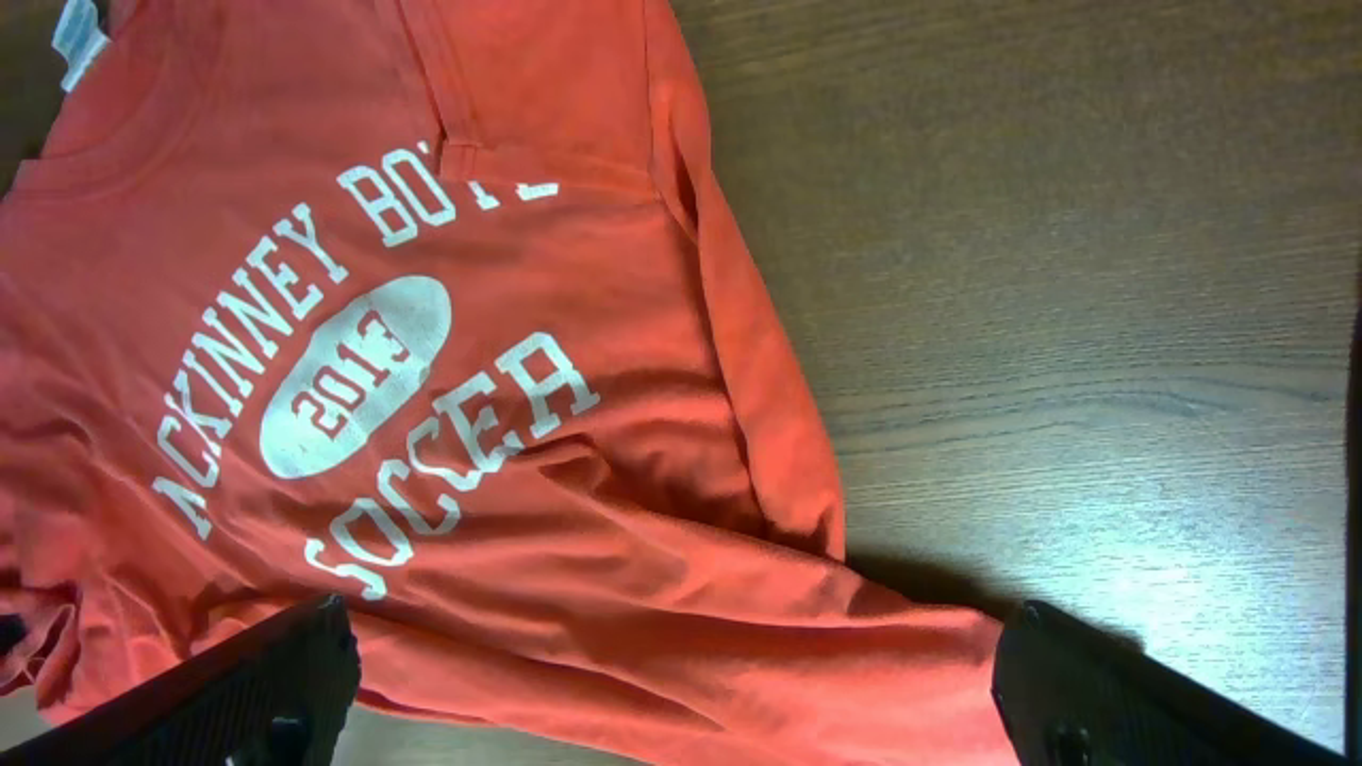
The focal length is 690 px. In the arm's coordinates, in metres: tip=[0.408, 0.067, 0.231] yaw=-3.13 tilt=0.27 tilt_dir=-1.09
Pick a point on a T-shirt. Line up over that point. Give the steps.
T-shirt: at (399, 373)
Spot straight below the gripper: (738, 364)
Error right in the image ≈ -0.172 m
Error up in the image ≈ -0.011 m
Image right, in the arm's axes = (cos(yaw), sin(yaw)) = (cos(-3.13), sin(-3.13)) = (-1.000, -0.012)
Image up, in the arm's axes = (-sin(yaw), cos(yaw)) = (0.012, -1.000)
Move = error right * image right + error up * image up = -0.172 * (-1.000, -0.012) + (-0.011) * (0.012, -1.000) = (0.172, 0.013) m
Goal = tip + move = (0.408, 0.067) + (0.172, 0.013) = (0.580, 0.080) m
Length of the move = sqrt(0.172^2 + 0.013^2) = 0.172 m
Lined up before moving (within 0.02 m)? 0.172 >= 0.02, so no
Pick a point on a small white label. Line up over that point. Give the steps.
Small white label: at (77, 39)
Spot straight below the gripper: (738, 364)
Error right in the image ≈ -0.329 m
Error up in the image ≈ 0.152 m
Image right, in the arm's axes = (cos(yaw), sin(yaw)) = (cos(-3.13), sin(-3.13)) = (-1.000, -0.012)
Image up, in the arm's axes = (-sin(yaw), cos(yaw)) = (0.012, -1.000)
Move = error right * image right + error up * image up = -0.329 * (-1.000, -0.012) + 0.152 * (0.012, -1.000) = (0.331, -0.148) m
Goal = tip + move = (0.408, 0.067) + (0.331, -0.148) = (0.739, -0.081) m
Length of the move = sqrt(0.331^2 + (-0.148)^2) = 0.363 m
Lined up before moving (within 0.02 m)? 0.363 >= 0.02, so no
